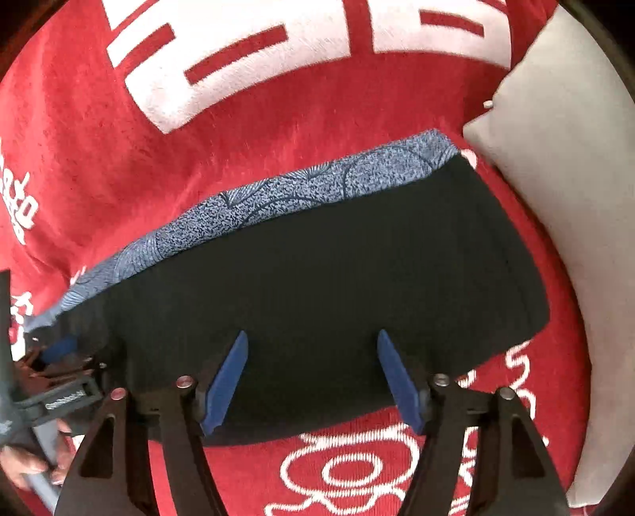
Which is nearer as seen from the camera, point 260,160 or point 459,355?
point 459,355

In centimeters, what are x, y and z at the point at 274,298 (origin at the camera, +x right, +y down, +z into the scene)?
(-2.6, 1.9, 16.0)

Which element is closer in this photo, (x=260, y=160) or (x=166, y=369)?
(x=166, y=369)

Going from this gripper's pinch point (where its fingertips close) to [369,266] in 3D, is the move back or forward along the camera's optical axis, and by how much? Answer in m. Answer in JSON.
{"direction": "forward", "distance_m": 0.030}

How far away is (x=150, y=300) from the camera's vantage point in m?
0.18

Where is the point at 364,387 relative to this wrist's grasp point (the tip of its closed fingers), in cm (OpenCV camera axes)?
(2.8, 3.2, 0.1)

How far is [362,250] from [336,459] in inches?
5.70

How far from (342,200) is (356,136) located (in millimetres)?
104

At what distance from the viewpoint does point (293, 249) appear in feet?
0.56

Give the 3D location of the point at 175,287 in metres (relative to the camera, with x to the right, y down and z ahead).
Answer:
(-0.111, 0.014, 0.175)

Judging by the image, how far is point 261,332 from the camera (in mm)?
152

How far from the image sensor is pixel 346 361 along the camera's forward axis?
5.42 inches

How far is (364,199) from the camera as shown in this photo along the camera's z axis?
18.1 cm

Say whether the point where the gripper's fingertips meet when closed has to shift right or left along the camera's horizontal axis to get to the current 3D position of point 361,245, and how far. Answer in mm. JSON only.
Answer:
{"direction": "right", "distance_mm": 32}

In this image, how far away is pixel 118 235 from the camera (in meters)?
0.24

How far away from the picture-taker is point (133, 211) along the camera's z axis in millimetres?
238

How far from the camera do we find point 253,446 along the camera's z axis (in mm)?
136

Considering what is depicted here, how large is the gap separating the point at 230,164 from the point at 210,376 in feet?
0.74

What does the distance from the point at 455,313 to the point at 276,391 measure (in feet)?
0.40

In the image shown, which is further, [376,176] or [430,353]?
[376,176]

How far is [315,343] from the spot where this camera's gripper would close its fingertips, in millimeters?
17

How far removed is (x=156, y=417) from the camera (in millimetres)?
62

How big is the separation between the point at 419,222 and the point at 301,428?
0.536 feet

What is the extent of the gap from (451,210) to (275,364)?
6.75 inches

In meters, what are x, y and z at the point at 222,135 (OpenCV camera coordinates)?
(-0.092, -0.136, 0.210)
